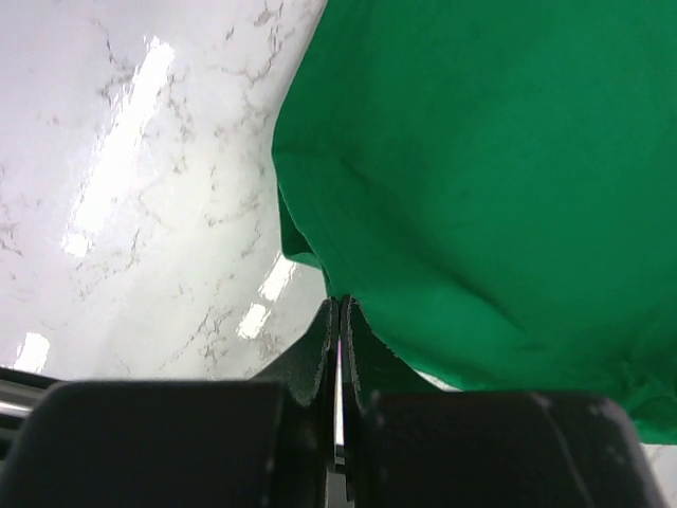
Q1. Tell me which of pixel (x=63, y=113) and pixel (x=624, y=79) sits nearer to the lens.
A1. Pixel (x=63, y=113), it seems.

Q2. Measure pixel (x=63, y=113) to pixel (x=624, y=79), straight line.
A2. roughly 15.0 in

Q3. Find the distance between pixel (x=542, y=198) and the camera.
A3. The camera is 13.2 in from pixel (x=542, y=198).

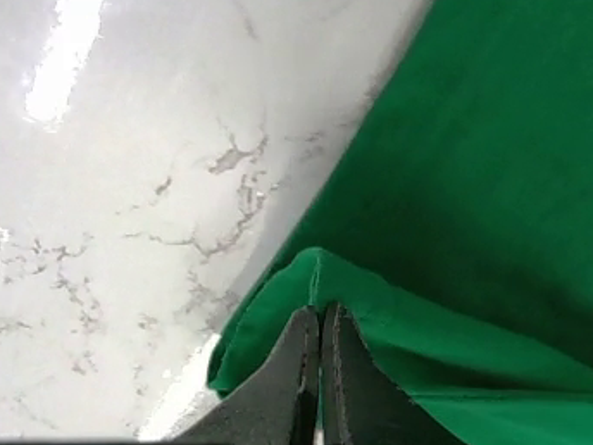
Q4. Tell me which of pixel (x=83, y=306) and pixel (x=524, y=4) sits nearer to the lens.
A4. Pixel (x=524, y=4), it seems.

Q5. Measure pixel (x=83, y=306) to pixel (x=445, y=342), straight line.
A5. roughly 4.7 in

Q6. Find the distance between pixel (x=181, y=126) and the camera.
A6. The camera is 7.5 in from pixel (x=181, y=126).

